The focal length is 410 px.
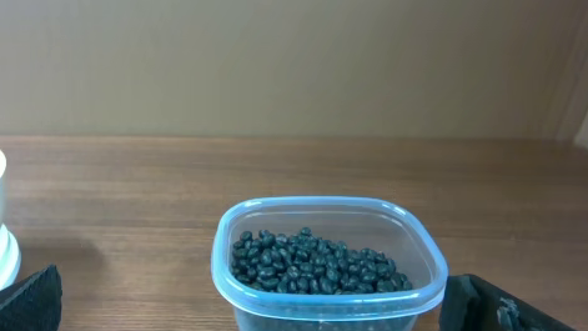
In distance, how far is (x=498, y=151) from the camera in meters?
0.642

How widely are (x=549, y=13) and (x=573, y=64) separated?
0.317ft

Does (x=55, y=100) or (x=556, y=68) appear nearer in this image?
(x=55, y=100)

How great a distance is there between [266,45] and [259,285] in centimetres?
39.0

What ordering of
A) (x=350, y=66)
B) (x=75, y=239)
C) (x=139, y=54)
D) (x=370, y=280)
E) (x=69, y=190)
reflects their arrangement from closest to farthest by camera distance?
1. (x=370, y=280)
2. (x=75, y=239)
3. (x=69, y=190)
4. (x=139, y=54)
5. (x=350, y=66)

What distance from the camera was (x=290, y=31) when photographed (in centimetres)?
57.0

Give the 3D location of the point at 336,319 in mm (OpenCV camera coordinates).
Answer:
(25, 92, 251)

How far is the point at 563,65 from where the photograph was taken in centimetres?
64.3

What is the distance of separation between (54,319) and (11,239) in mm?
317

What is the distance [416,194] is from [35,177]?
1.558 feet

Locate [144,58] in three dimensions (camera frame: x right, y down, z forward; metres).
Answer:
(-0.217, -0.155, 0.562)

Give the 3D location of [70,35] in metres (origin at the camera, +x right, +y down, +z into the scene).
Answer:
(-0.315, -0.183, 0.535)

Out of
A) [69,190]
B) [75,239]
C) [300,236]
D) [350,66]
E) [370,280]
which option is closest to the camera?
[370,280]

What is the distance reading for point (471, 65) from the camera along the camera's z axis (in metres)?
0.626

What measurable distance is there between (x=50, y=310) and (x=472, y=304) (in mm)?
92

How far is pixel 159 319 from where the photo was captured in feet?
1.032

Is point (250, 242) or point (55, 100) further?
point (55, 100)

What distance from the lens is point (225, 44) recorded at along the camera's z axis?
0.568 m

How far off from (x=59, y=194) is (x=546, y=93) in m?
0.716

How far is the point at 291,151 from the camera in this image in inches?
23.44

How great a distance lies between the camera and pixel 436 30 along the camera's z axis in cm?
59.4

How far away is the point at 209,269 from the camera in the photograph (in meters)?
0.368

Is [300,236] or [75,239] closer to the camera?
[300,236]
